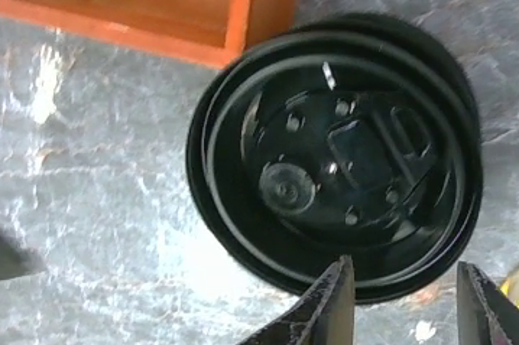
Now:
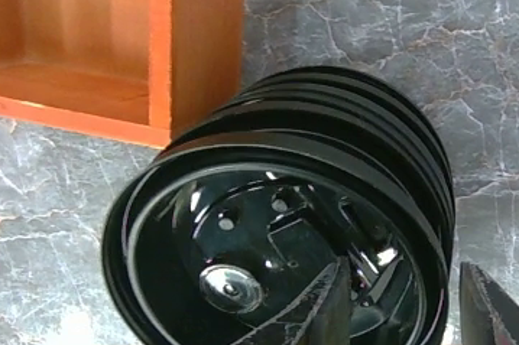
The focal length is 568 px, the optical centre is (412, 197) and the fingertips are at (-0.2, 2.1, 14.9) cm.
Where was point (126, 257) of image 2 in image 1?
[205, 151]
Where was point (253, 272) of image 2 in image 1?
[310, 172]
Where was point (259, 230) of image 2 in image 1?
[320, 132]
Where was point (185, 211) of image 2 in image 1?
[255, 114]
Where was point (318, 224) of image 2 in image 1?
[373, 127]
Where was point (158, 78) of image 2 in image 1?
[238, 5]
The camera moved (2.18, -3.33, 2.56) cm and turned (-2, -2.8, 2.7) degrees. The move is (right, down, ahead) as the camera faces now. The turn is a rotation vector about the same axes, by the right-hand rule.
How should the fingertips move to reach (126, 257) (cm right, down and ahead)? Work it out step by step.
Same point in image 1: (205, 151)
Lens distortion: small
Without the rotation = (205, 151) rotated by (2, 2.8, -2.7) degrees = (233, 141)
Shift in y = 141 - 257 = -116 px
Pixels from centre = 141 - 197 = -56 px
Depth = (focal length * move down - pixels from centre * move ahead) / shift = (568 * (-3.33) - (-56) * 2.56) / (-116) = (-1891.44 - (-143.36)) / (-116) = -1748.08 / (-116) = 15.1 cm
Right of the camera = (x - centre x) * depth / focal length = (126 - 412) * 15.1 / 568 = -7.6 cm
Down from the camera = (y - centre y) * depth / focal length = (257 - 197) * 15.1 / 568 = 1.6 cm
Offset = (right, down, depth) - fingertips = (-7.6, 1.6, 15.1) - (-0.2, 2.1, 14.9) = (-7.4, -0.5, 0.2) cm
Between the fingers? no
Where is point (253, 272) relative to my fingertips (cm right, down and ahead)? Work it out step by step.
Same point in image 1: (310, 172)
Lens distortion: small
Without the rotation = (310, 172) rotated by (2, 2.8, -2.7) degrees = (337, 157)
Shift in y = 157 - 272 = -115 px
Pixels from centre = 157 - 197 = -40 px
Depth = (focal length * move down - pixels from centre * move ahead) / shift = (568 * (-3.33) - (-40) * 2.56) / (-115) = (-1891.44 - (-102.4)) / (-115) = -1789.04 / (-115) = 15.6 cm
Right of the camera = (x - centre x) * depth / focal length = (253 - 412) * 15.6 / 568 = -4.4 cm
Down from the camera = (y - centre y) * depth / focal length = (272 - 197) * 15.6 / 568 = 2.1 cm
Offset = (right, down, depth) - fingertips = (-4.4, 2.1, 15.6) - (-0.2, 2.1, 14.9) = (-4.2, 0.0, 0.7) cm
Between the fingers? maybe
